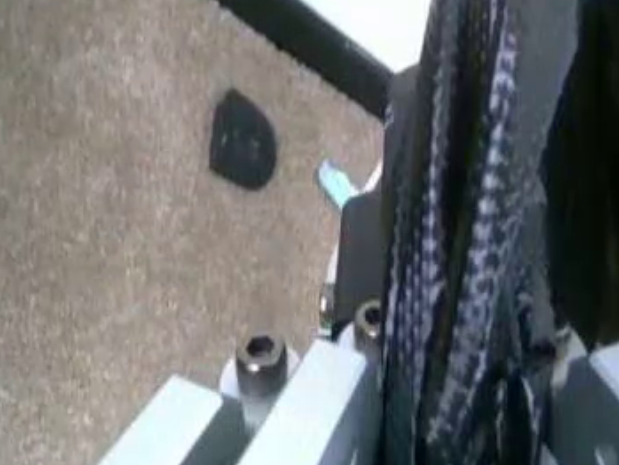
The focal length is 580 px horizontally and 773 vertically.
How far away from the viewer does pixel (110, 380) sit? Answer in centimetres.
41.2

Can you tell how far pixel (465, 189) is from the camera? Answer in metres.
0.086

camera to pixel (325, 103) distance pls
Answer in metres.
0.548

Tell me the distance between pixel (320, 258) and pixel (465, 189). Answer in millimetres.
433

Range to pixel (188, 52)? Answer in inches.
19.0

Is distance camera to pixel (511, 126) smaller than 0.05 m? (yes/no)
No

